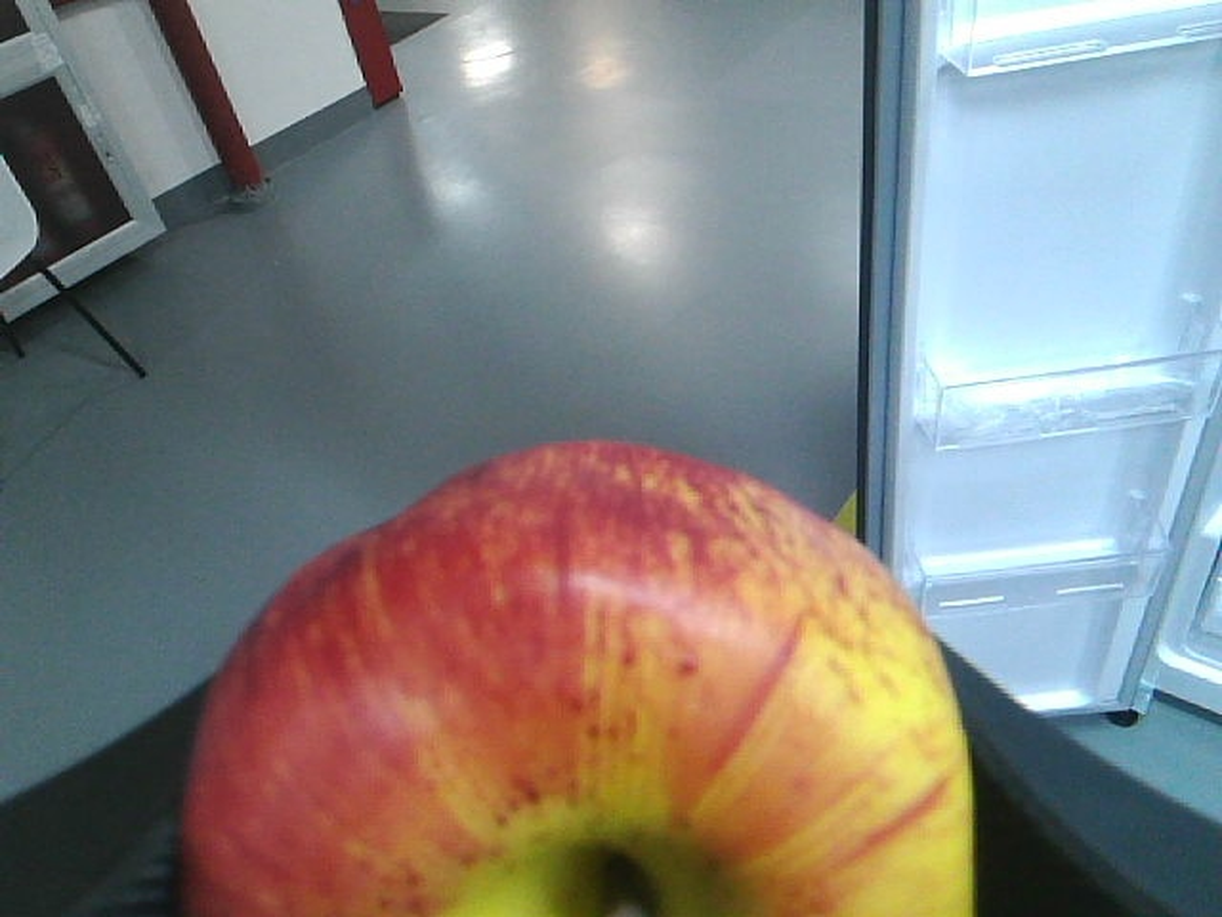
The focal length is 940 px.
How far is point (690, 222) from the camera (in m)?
2.859
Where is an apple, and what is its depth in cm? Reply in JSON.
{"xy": [604, 682], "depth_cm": 7.1}
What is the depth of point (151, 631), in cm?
193.7
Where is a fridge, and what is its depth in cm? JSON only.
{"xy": [1041, 501], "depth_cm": 110.8}
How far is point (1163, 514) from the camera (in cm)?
109.7
